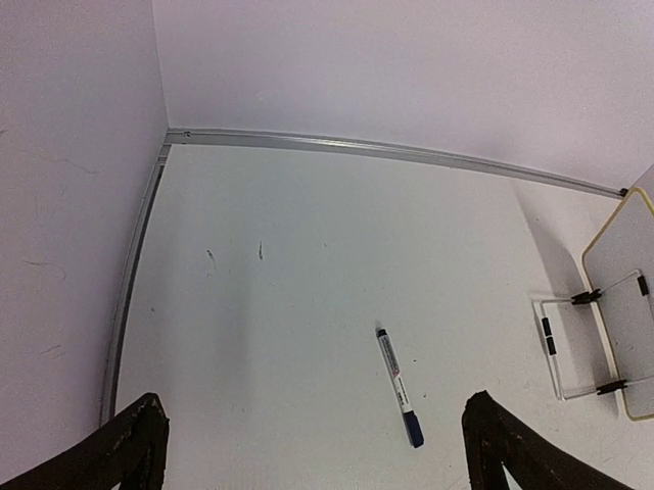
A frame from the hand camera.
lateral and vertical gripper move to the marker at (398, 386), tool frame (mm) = 87 to the right; 215 down
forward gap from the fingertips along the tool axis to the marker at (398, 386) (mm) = 190
